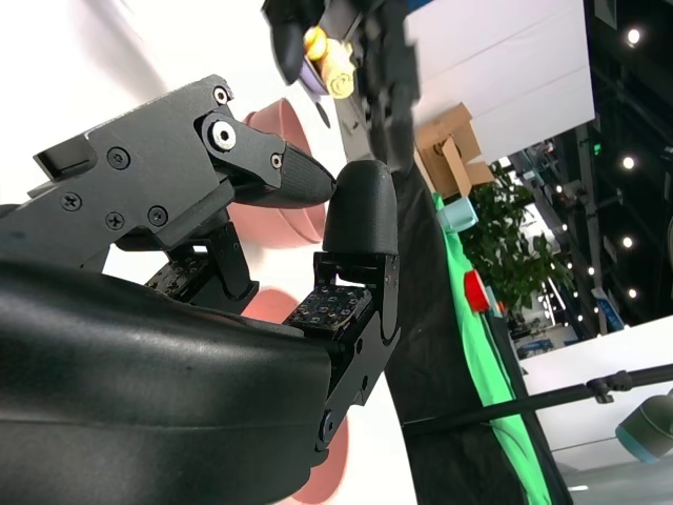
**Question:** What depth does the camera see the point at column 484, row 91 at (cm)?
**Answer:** 215.9 cm, roughly.

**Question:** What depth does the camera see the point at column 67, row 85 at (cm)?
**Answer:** 25.6 cm, roughly.

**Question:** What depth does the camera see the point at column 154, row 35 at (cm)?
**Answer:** 38.1 cm, roughly.

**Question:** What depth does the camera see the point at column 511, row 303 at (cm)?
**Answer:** 348.9 cm, roughly.

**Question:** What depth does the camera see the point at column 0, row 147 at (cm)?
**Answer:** 19.9 cm, roughly.

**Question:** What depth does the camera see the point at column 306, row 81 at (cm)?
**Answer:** 72.9 cm, roughly.

